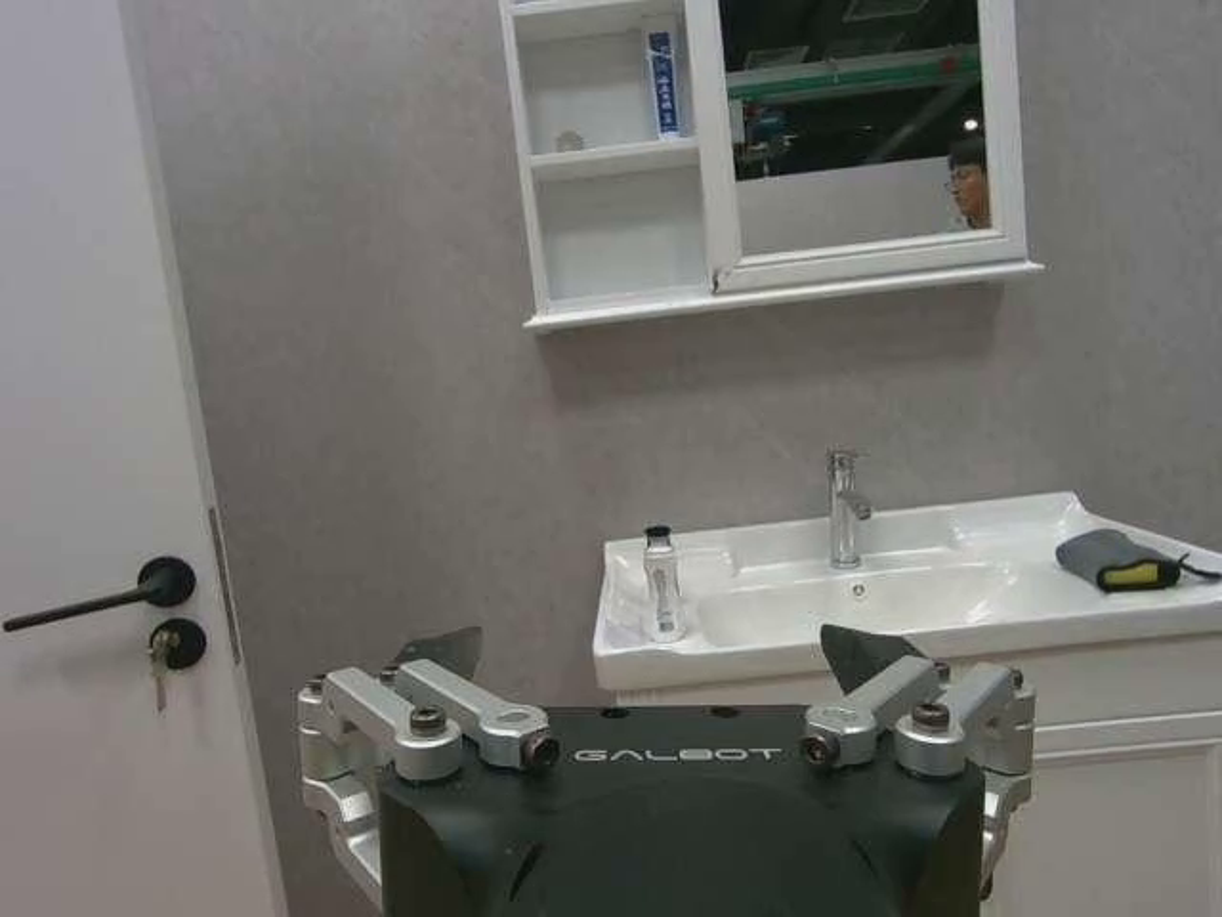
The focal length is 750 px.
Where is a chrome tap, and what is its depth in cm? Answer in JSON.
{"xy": [844, 505], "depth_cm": 122.5}
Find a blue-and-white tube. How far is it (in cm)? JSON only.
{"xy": [659, 83], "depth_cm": 118.6}
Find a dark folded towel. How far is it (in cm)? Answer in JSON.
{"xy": [1117, 558], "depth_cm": 97.5}
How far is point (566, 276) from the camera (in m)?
1.26
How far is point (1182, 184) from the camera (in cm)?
123.6
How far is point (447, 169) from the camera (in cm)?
125.5
